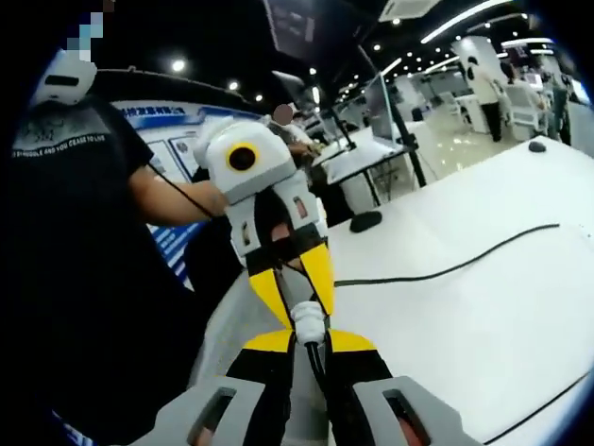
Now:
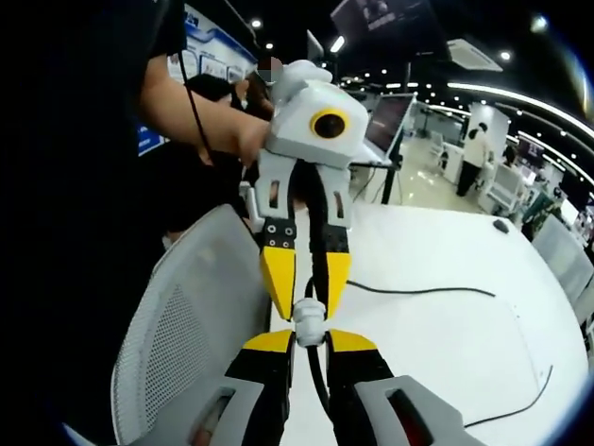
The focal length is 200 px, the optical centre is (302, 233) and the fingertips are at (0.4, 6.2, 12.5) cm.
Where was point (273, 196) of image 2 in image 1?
[246, 235]
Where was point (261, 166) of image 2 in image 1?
[230, 219]
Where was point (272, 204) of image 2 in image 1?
[247, 242]
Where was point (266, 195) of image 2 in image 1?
[240, 237]
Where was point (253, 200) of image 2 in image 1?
[234, 247]
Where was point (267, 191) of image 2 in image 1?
[240, 234]
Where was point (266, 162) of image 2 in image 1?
[233, 213]
